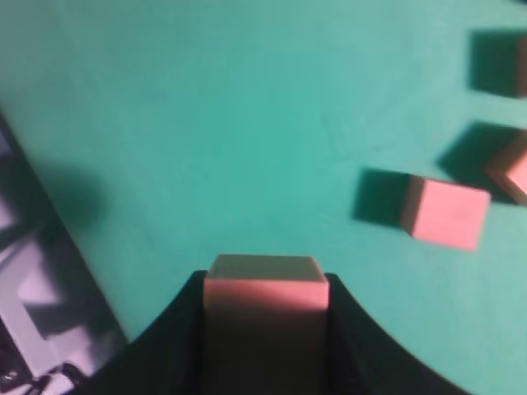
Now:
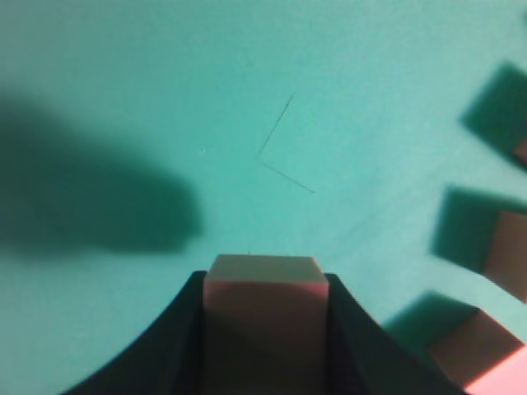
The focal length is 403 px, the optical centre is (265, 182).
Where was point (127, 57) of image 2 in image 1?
out of view
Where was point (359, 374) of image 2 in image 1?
on the gripper
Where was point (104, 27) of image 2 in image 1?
out of view
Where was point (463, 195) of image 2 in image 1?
[484, 38]
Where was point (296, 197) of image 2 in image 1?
[351, 68]
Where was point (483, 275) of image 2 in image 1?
[515, 99]
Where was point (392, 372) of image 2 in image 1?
on the gripper
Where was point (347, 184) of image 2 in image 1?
[388, 49]
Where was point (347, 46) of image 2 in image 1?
out of view
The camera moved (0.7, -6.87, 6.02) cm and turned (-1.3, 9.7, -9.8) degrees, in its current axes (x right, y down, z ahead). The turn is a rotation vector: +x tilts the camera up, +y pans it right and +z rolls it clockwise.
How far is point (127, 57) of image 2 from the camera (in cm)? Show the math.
Same point in image 1: out of view, so can't triangulate
Depth by eye ~ 15.8 cm
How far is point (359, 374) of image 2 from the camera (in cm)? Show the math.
Same point in image 1: it moves with the camera, so can't triangulate
Depth by eye ~ 7.0 cm
